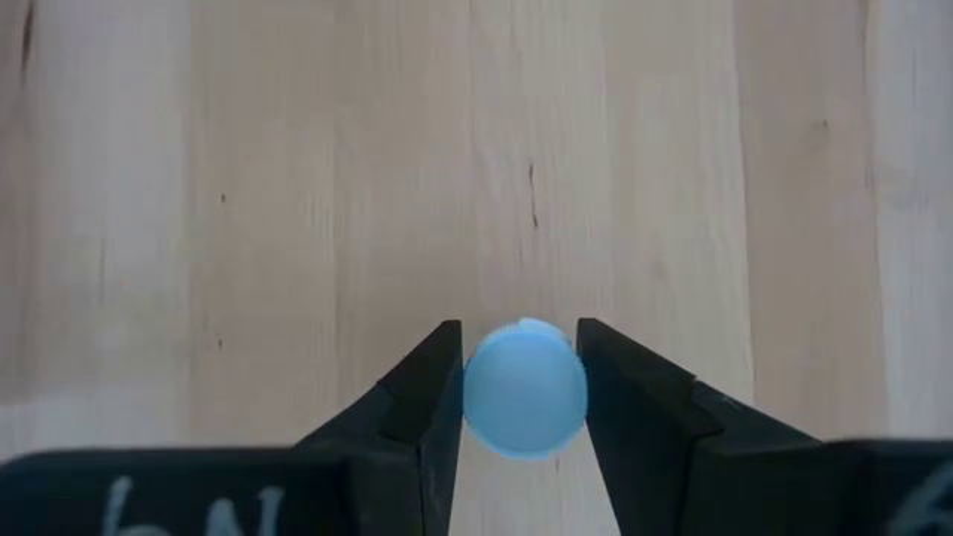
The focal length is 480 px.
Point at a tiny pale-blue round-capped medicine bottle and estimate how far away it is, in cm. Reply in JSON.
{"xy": [524, 389], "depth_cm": 9.5}
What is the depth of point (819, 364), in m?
0.165
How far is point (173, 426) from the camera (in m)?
0.151
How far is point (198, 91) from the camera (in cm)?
15.8
